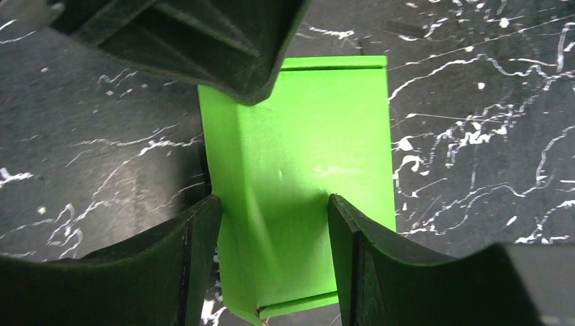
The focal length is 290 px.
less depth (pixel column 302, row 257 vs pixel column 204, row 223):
pixel column 204, row 223
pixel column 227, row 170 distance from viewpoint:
14 cm
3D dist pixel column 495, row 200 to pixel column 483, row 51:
11 cm
